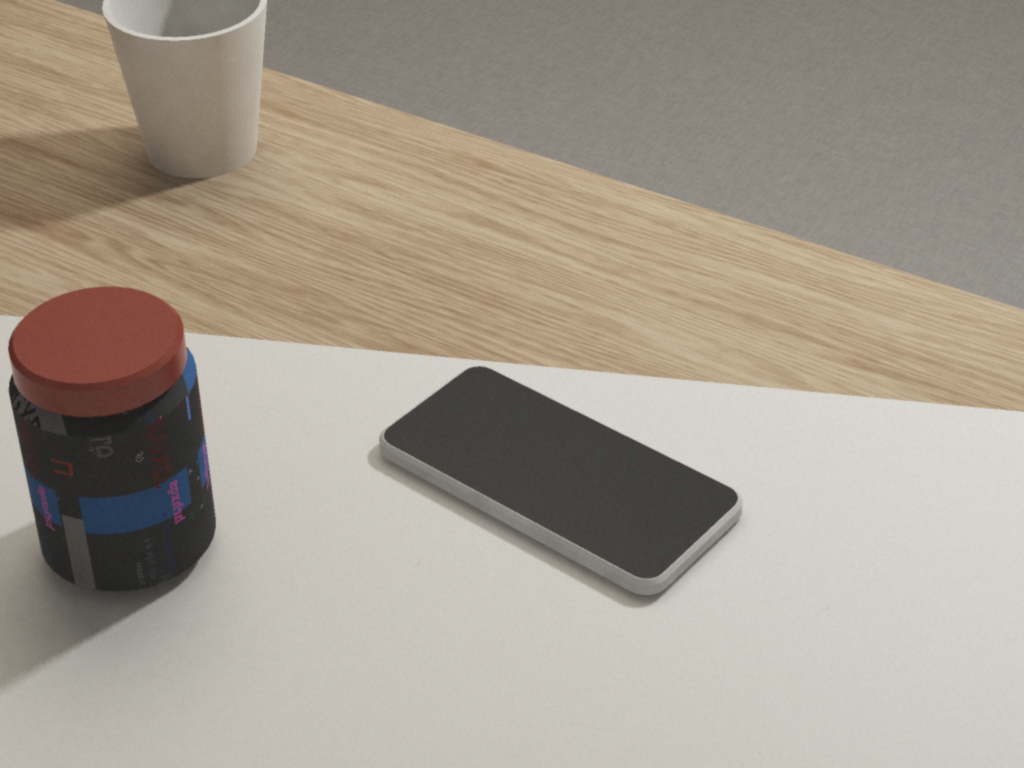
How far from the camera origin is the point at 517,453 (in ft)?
2.546

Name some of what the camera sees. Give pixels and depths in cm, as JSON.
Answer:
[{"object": "jar", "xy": [112, 438], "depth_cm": 67.3}, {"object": "phone", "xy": [563, 478], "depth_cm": 76.4}]

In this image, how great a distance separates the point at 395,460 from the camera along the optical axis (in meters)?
0.780

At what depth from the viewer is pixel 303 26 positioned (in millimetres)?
2780

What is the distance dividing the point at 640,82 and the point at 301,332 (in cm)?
185.8

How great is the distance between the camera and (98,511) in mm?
693

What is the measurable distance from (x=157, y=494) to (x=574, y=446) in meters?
0.175

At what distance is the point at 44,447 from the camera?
68.0 cm

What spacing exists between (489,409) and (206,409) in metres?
0.120

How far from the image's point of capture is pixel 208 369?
83.3 centimetres

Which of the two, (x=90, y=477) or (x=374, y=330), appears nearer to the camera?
(x=90, y=477)

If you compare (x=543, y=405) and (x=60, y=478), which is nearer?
(x=60, y=478)

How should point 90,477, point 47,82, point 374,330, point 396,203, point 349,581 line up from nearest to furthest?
1. point 90,477
2. point 349,581
3. point 374,330
4. point 396,203
5. point 47,82

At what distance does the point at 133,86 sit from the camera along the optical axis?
3.045 feet

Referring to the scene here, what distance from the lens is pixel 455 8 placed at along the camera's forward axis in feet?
9.263

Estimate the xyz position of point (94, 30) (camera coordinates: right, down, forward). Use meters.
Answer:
(-0.233, -0.197, 1.077)

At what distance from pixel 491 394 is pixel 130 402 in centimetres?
18.4

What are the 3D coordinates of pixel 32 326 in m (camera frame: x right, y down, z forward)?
(-0.171, -0.021, 0.688)
